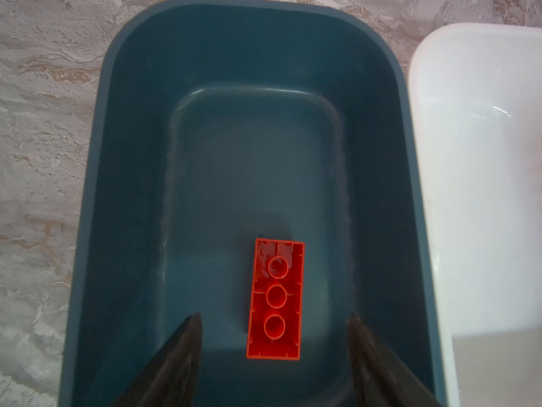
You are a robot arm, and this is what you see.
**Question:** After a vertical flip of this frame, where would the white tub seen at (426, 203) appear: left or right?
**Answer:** right

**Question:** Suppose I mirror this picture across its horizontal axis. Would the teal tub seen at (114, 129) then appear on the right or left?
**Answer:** left

